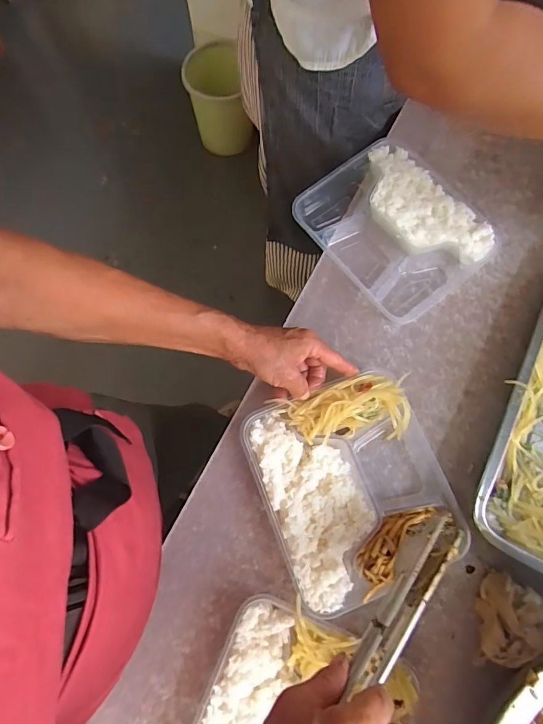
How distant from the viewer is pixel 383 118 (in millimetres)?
561

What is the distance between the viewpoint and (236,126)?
127.6 cm

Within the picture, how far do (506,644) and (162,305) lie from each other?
44.7cm

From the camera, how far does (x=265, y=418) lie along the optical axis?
1.478 ft

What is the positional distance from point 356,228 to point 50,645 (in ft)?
1.619

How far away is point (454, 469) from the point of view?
46.1 cm

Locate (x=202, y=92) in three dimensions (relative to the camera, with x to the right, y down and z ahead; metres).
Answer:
(-0.206, -0.810, 1.251)

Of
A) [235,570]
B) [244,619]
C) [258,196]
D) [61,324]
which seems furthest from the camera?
[258,196]

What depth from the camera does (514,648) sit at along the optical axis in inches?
15.31

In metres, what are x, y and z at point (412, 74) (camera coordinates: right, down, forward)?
(0.121, -0.248, 0.360)

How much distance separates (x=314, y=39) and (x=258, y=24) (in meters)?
0.065

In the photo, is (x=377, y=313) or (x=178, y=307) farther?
(x=377, y=313)

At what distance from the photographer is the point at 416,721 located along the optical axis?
0.399m

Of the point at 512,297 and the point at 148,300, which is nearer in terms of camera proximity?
the point at 148,300

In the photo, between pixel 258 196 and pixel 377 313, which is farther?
pixel 258 196

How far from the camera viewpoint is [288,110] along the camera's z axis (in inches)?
21.77

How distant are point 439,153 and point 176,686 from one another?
706mm

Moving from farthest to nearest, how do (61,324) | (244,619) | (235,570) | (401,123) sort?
(401,123) → (235,570) → (244,619) → (61,324)

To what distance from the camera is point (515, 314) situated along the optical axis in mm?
511

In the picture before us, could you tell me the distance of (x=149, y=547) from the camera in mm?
381

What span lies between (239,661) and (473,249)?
0.504 m

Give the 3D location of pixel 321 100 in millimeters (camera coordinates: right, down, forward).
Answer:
(64, -331, 528)

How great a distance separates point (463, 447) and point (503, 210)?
322 millimetres
